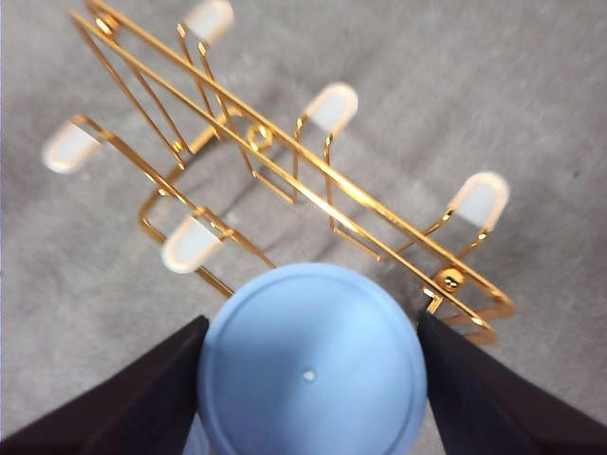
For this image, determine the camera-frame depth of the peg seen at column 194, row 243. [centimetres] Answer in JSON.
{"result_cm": 18.8}
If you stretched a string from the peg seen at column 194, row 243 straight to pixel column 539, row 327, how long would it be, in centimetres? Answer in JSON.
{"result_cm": 25.2}
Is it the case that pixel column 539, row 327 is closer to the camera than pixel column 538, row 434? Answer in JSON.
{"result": false}
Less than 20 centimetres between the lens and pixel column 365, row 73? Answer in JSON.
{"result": false}
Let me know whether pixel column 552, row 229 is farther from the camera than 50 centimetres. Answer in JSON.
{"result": false}
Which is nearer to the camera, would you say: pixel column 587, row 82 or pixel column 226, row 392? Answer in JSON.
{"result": "pixel column 226, row 392"}
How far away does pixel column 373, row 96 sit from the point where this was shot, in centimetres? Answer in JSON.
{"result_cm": 36.1}
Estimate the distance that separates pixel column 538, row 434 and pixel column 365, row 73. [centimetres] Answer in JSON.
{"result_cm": 34.1}
